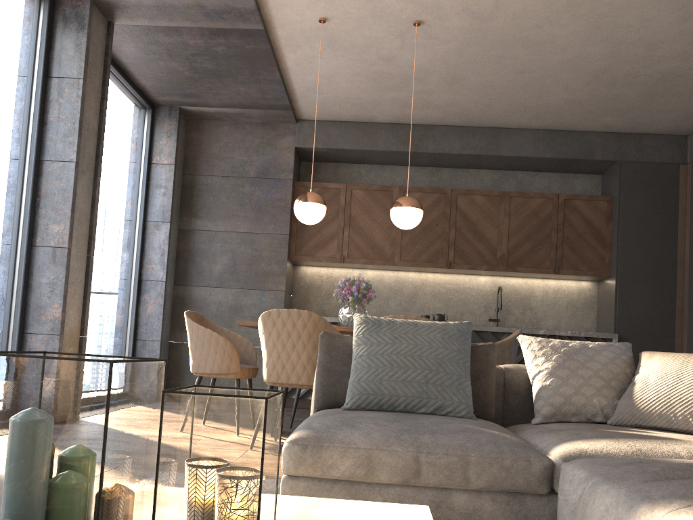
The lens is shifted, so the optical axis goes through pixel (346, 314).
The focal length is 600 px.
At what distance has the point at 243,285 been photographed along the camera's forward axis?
248 inches

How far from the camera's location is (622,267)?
20.0 feet

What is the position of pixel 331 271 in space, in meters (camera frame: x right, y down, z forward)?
(-0.16, -0.49, 6.76)

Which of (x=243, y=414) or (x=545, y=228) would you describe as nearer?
(x=243, y=414)

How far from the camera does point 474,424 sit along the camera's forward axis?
2.15 metres

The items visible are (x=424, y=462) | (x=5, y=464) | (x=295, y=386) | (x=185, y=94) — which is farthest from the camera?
(x=185, y=94)

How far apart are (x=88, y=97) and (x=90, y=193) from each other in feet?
2.23

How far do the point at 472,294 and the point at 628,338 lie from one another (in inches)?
64.8

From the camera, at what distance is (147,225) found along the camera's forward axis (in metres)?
6.06

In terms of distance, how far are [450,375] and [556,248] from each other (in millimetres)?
4428

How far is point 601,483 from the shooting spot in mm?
1486

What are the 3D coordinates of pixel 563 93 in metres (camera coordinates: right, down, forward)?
(1.96, -2.00, 5.40)

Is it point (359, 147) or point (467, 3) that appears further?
point (359, 147)

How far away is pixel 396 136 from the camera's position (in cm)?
633

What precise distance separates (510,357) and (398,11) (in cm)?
257

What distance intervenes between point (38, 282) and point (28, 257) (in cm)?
18

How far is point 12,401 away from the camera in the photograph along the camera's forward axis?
75cm

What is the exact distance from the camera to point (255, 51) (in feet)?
16.0

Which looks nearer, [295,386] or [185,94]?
[295,386]

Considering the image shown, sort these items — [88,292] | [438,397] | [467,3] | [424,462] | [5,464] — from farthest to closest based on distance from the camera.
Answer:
[88,292] → [467,3] → [438,397] → [424,462] → [5,464]

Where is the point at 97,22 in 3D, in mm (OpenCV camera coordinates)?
(-1830, -2153, 4397)

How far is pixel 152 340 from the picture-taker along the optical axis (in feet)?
19.6

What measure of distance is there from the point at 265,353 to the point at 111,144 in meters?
2.96
